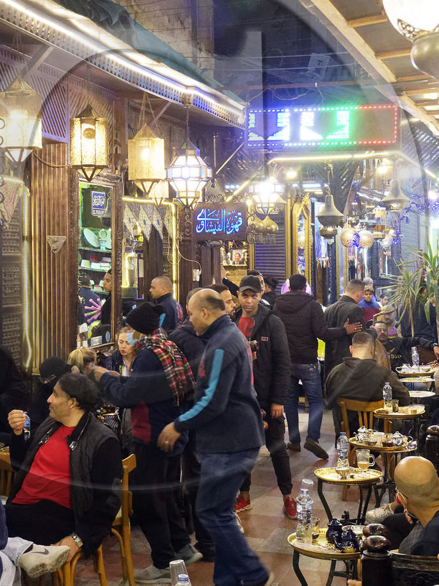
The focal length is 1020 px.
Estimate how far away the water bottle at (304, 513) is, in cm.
436.8
